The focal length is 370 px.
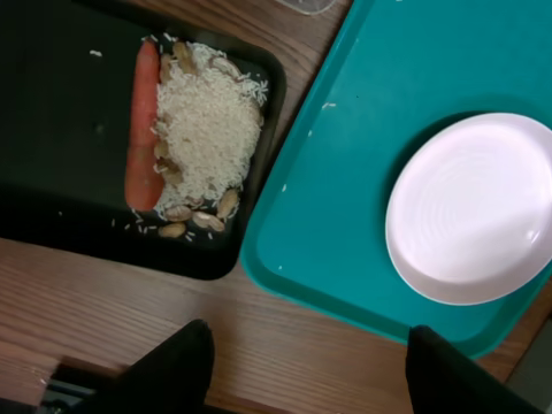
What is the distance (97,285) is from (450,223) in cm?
33.4

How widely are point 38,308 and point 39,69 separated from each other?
0.211 m

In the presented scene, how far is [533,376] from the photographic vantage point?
0.389 m

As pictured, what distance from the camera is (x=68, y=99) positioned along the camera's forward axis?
0.992 ft

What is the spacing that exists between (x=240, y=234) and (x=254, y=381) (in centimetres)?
17.5

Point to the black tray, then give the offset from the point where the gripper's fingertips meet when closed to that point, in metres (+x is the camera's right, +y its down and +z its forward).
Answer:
(33,115), offset (-0.194, -0.105, 0.211)

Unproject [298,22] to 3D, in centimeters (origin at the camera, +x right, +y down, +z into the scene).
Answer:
(1.8, -14.5, 29.2)

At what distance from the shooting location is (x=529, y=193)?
1.115 ft

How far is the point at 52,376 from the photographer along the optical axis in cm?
38.2

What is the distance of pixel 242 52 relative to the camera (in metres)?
0.295

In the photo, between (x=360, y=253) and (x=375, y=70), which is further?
(x=360, y=253)

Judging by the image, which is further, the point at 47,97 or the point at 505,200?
the point at 505,200

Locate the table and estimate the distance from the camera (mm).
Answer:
[81, 300], 360 mm

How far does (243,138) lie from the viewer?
0.310 metres

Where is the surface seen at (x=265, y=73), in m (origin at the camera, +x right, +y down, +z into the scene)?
(-0.008, -0.107, 0.301)

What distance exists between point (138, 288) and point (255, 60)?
0.229 metres

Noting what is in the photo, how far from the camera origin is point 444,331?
1.275ft

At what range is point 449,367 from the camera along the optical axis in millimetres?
67

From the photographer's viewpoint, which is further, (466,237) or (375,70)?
(466,237)
